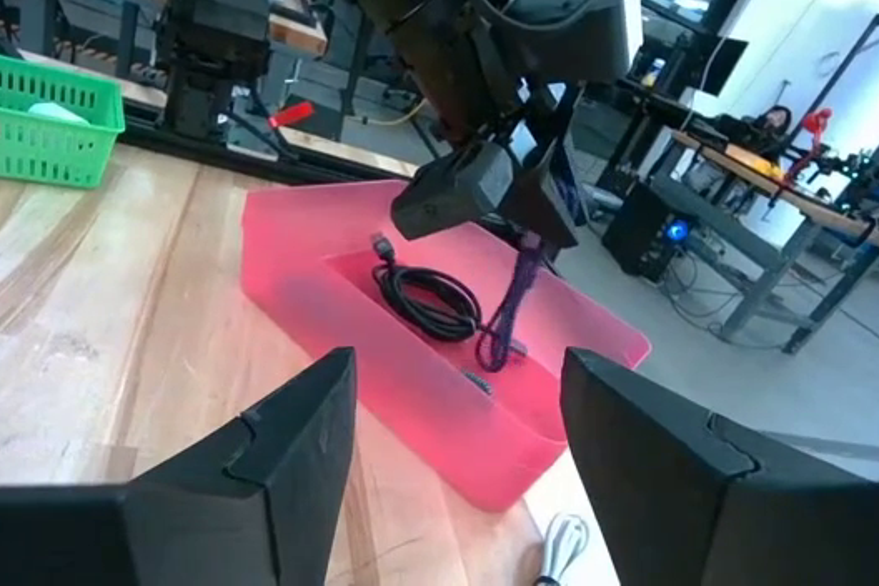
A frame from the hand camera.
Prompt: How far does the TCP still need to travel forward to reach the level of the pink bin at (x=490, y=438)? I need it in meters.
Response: 0.132 m.

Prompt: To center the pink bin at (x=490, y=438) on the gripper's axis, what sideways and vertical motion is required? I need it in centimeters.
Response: 2.5 cm right, 11.5 cm down.

